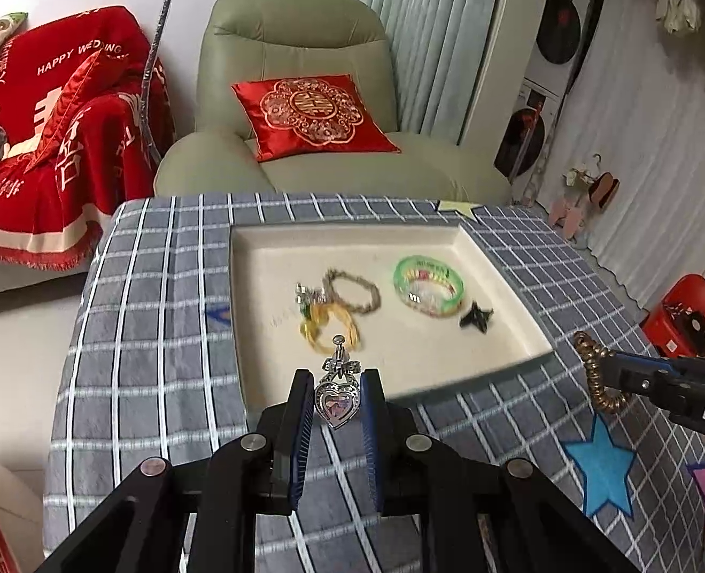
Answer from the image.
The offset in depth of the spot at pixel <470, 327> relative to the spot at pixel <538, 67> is -106.6 cm.
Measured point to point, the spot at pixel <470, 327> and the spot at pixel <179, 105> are 156.0 cm apart.
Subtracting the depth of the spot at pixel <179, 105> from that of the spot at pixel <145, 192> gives -54.5 cm.
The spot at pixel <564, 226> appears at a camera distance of 194.3 cm.
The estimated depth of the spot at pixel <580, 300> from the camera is 41.6 cm.
